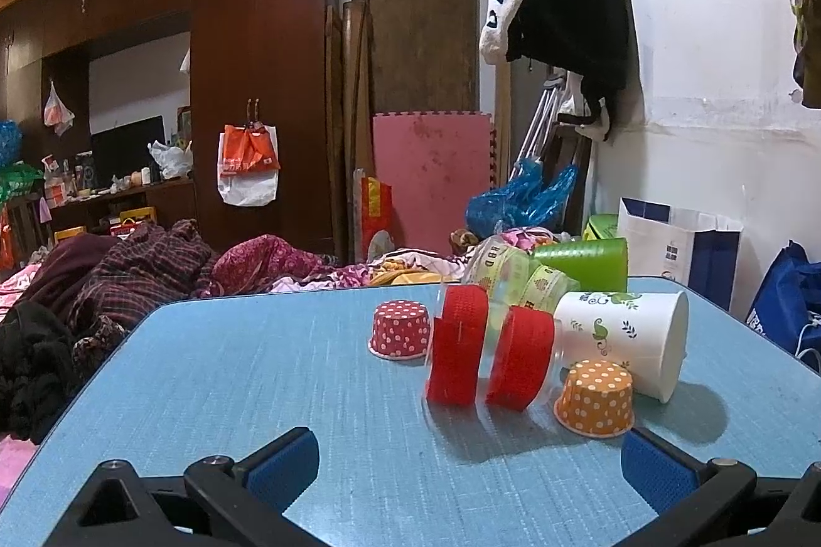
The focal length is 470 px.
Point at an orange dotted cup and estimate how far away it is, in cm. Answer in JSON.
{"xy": [596, 398], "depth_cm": 25.3}
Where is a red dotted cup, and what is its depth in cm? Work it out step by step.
Location: (400, 329)
Opposite edges: (397, 360), (404, 299)
Apparent span = √((404 − 397)² + (360 − 299)²) = 61 px
True span ≈ 4.6 cm
Depth = focal length × true span / apparent span = 470 × 4.6 / 61 = 35.4 cm
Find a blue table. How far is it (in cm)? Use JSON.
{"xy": [250, 382], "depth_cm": 29.8}
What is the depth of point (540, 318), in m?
0.27
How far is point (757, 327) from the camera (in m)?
0.68
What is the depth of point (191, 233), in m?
1.25
